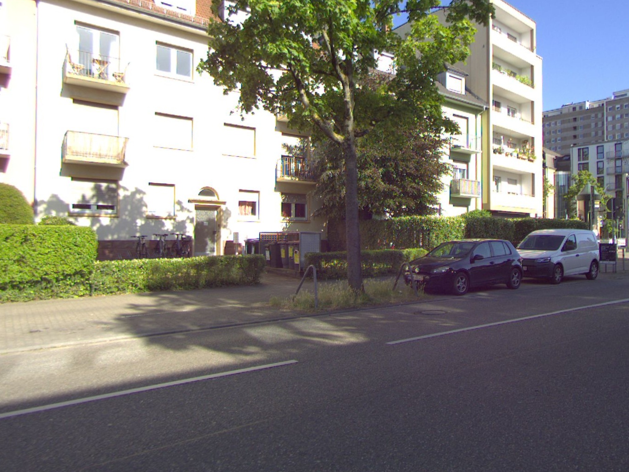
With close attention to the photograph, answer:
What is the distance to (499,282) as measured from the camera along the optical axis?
14576mm

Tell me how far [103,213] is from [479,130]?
83.0 ft

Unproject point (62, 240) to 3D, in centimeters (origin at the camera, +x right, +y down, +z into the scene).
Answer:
(-592, 10, 1087)

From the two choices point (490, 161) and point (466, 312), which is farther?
point (490, 161)

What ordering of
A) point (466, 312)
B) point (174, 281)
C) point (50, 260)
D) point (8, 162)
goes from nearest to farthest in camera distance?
point (466, 312) → point (50, 260) → point (174, 281) → point (8, 162)

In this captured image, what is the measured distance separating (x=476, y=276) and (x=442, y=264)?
1.35 meters

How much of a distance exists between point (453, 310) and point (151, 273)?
8013mm

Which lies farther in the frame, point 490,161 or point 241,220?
point 490,161

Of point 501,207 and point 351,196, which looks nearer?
point 351,196

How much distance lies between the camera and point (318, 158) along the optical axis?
21.7 m

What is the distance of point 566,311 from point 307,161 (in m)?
17.2

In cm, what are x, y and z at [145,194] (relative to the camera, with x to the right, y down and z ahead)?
(-721, -170, 1961)

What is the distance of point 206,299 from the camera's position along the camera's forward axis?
10.6 metres

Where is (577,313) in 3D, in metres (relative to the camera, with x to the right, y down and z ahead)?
(4.92, 1.38, 8.41)

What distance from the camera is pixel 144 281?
41.1ft

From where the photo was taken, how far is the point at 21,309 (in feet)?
30.8

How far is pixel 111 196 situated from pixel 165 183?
2.26 m

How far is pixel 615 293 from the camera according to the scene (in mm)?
11155

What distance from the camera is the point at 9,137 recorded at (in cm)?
1675

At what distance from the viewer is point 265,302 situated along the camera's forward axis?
10.4m

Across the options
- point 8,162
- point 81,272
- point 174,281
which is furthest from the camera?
point 8,162

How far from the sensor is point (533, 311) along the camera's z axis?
8664 mm

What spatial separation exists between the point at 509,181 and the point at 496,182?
2.02 metres
